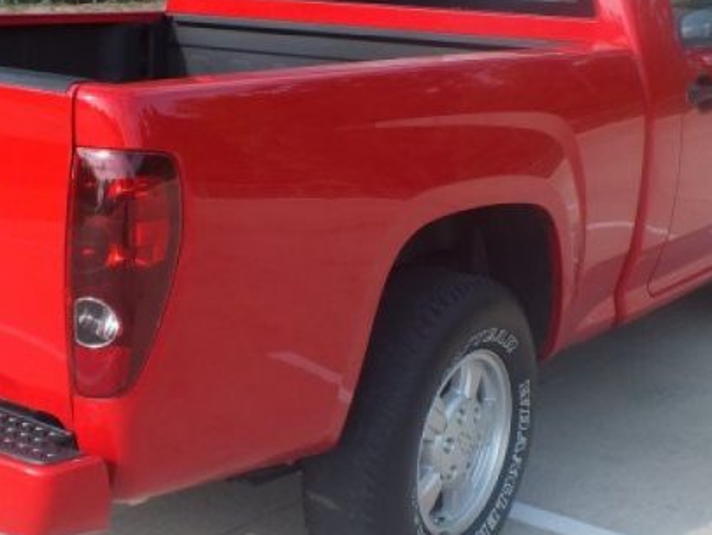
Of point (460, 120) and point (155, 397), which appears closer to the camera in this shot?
point (155, 397)

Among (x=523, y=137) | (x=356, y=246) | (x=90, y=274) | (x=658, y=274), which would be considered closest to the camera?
(x=90, y=274)

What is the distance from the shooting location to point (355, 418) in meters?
3.30

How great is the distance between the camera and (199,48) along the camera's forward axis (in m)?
5.18

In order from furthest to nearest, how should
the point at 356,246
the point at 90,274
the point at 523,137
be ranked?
the point at 523,137 → the point at 356,246 → the point at 90,274

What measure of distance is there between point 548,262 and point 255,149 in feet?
4.51

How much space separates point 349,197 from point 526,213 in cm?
95

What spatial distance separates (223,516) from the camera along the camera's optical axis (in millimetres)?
4019

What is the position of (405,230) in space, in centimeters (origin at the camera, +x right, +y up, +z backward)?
(11, 8, -322)

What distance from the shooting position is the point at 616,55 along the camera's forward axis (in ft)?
13.5

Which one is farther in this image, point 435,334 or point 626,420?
point 626,420

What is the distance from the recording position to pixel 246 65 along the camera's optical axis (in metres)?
5.01

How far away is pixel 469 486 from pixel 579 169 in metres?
0.90

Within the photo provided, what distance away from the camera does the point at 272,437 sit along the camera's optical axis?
298cm

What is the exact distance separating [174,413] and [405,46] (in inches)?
88.1

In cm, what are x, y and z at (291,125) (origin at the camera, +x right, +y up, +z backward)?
(-13, 29, -285)

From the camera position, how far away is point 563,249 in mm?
3892

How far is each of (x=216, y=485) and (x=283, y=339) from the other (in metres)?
1.40

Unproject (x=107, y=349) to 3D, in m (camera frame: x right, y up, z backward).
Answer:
(-0.46, -0.15, -2.61)

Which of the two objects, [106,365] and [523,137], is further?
[523,137]

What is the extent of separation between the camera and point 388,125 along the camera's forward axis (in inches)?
123

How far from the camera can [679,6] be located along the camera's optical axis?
5001 millimetres

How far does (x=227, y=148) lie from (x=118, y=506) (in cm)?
171
